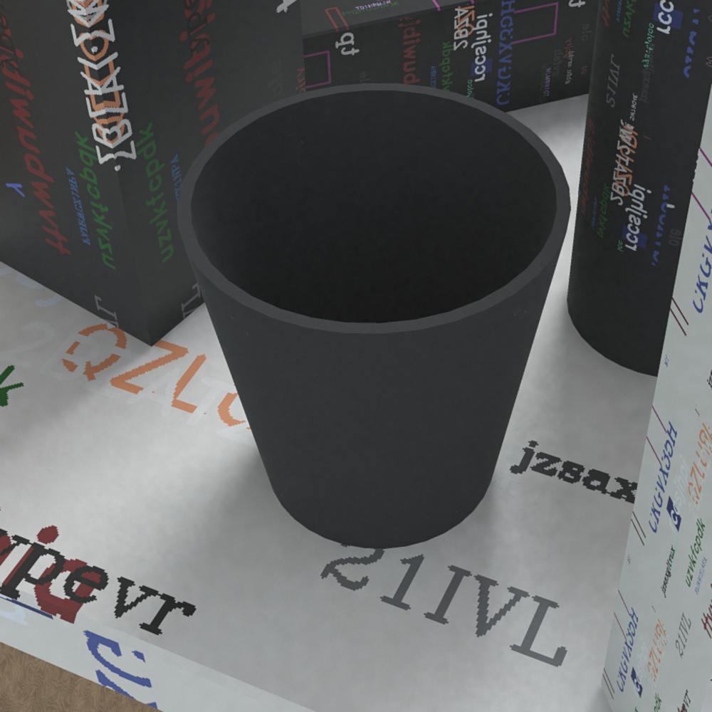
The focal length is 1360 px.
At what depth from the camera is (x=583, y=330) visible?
388 mm

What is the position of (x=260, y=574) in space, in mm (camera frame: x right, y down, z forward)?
(-24, 54, 337)

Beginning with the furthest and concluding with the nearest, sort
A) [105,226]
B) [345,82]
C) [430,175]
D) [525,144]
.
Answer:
[345,82] > [105,226] > [430,175] > [525,144]

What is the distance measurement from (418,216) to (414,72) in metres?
0.113

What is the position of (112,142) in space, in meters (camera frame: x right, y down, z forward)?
(-0.061, -0.053, 0.341)

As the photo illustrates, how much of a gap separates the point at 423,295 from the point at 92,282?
9.9 cm

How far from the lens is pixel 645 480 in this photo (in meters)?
0.255

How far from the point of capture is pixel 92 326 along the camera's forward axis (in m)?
0.400

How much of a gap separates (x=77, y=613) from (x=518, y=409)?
0.129m

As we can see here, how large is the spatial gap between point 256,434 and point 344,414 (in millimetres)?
41

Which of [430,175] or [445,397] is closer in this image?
[445,397]

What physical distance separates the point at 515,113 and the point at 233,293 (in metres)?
0.217

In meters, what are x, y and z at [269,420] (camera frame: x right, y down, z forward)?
(-0.020, 0.015, 0.311)

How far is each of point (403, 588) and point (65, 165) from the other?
14.2 cm

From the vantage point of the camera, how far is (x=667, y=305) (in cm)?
36.0

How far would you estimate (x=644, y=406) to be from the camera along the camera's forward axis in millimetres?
372

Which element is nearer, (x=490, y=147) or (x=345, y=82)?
(x=490, y=147)

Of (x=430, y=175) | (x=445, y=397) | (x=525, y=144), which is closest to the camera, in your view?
(x=445, y=397)

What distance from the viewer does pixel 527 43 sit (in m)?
0.450

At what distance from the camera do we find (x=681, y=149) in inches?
12.79

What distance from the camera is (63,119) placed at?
34.8 cm

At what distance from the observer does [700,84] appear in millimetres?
311

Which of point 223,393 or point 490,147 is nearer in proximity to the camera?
point 490,147
